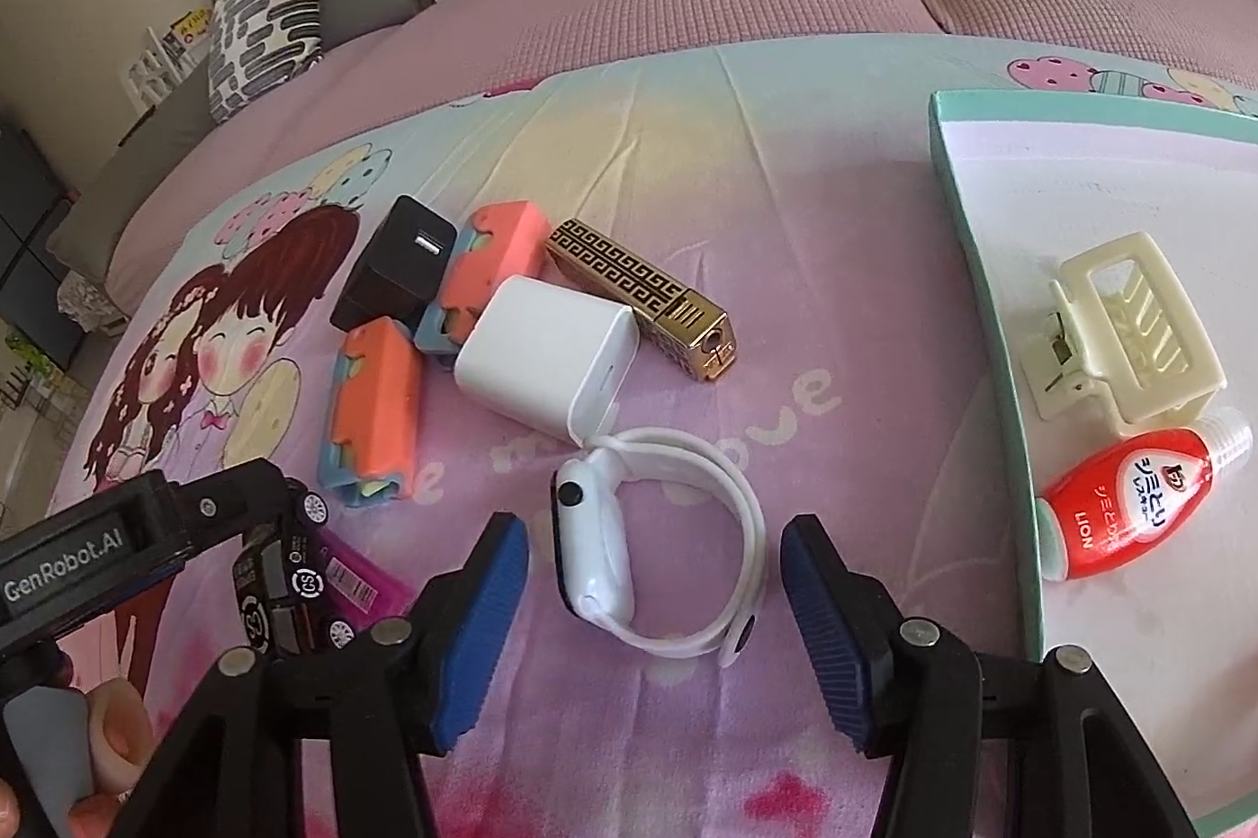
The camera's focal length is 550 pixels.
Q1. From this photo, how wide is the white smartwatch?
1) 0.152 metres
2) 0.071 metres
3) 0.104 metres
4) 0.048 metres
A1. 4)

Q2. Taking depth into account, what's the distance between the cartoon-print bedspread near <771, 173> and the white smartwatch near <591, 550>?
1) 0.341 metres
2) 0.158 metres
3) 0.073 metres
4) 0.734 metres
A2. 2)

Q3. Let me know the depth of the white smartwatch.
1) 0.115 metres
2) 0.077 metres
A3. 1)

